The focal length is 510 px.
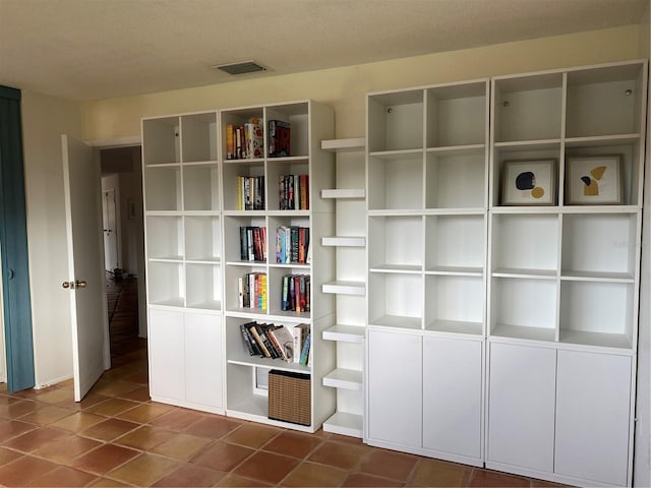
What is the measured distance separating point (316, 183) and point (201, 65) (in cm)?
114

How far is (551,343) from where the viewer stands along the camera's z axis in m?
2.79

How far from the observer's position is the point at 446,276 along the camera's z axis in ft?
10.8

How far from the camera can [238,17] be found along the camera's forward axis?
2666 millimetres

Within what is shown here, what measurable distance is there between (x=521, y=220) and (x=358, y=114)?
4.21 ft

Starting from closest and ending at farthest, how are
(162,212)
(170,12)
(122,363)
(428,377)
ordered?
1. (170,12)
2. (428,377)
3. (162,212)
4. (122,363)

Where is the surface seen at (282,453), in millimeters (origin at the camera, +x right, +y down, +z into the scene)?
(-269, 1309, 3197)

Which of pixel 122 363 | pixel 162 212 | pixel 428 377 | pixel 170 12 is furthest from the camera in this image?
pixel 122 363

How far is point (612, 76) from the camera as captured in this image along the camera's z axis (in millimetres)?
2750

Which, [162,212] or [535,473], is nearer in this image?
[535,473]

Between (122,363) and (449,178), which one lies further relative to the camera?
(122,363)

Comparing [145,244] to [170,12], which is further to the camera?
[145,244]

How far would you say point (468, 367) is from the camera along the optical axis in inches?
118

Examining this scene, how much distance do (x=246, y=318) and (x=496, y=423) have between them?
1879mm

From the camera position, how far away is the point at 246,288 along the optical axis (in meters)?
3.83

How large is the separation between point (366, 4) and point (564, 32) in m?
1.22

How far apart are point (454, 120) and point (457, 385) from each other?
1635 mm

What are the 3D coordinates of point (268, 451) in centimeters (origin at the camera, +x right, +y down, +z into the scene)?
(-36, 131, 323)

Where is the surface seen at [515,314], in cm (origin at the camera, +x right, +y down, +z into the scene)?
(117, 43, 315)

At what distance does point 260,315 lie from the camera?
11.9 feet

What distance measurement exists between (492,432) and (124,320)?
218 inches

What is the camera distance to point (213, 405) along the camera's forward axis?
151 inches

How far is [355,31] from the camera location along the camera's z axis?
9.41 feet
